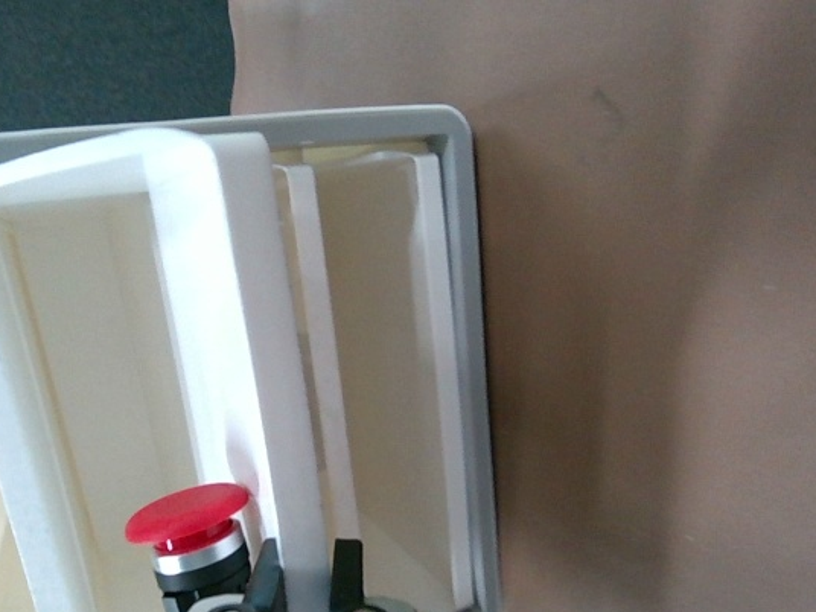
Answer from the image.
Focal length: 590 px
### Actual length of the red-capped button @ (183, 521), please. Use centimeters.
3.3 cm

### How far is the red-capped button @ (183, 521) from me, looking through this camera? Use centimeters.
16.2 cm

